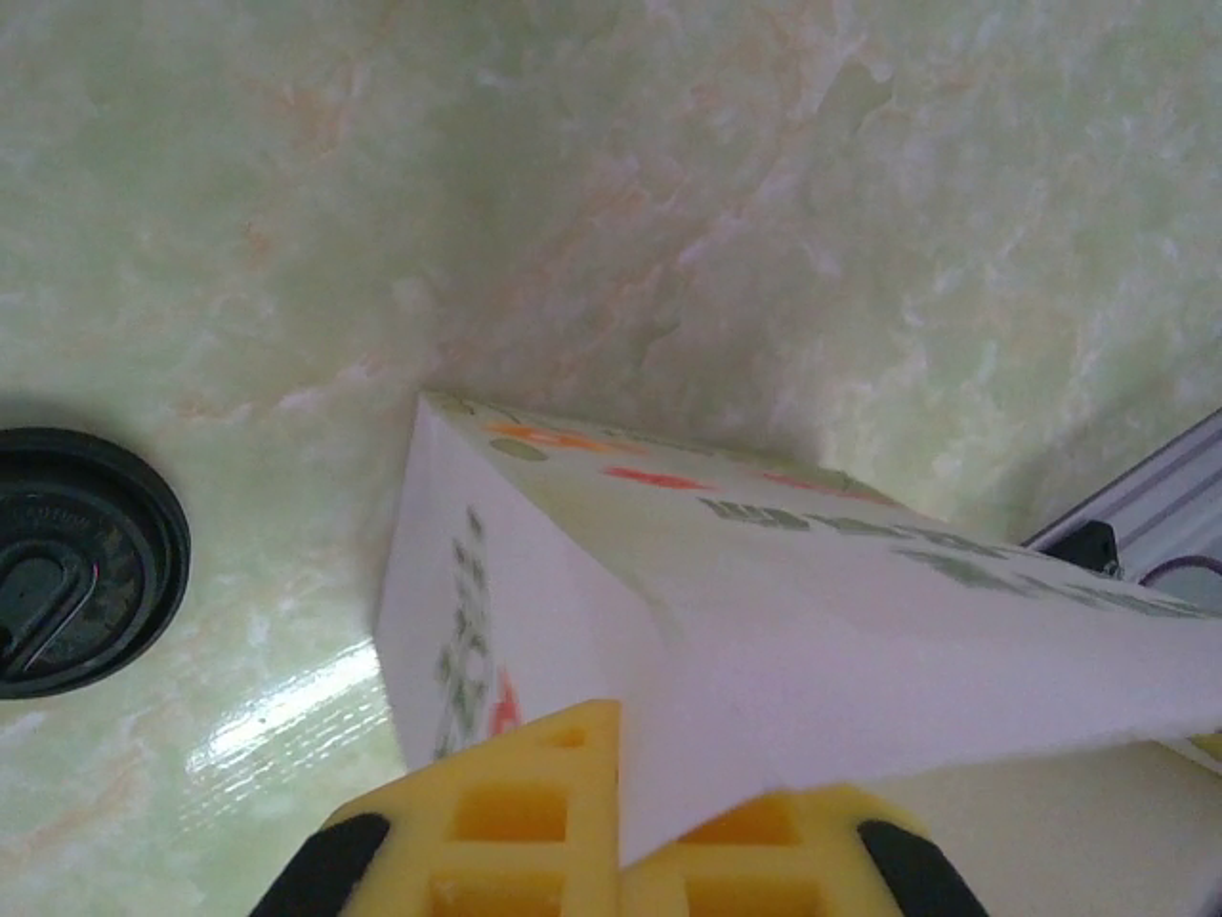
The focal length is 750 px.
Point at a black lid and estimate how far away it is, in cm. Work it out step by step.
Position in the image: (96, 539)
Edge pixels: (94, 438), (94, 681)
Size in the image = 681 − 438 = 243 px
Actual size ≈ 8.3 cm
Distance = focal length × actual size / size in the image = 750 × 8.3 / 243 = 25.6 cm
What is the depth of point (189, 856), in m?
0.30
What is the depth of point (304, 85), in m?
0.27
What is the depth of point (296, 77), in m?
0.26
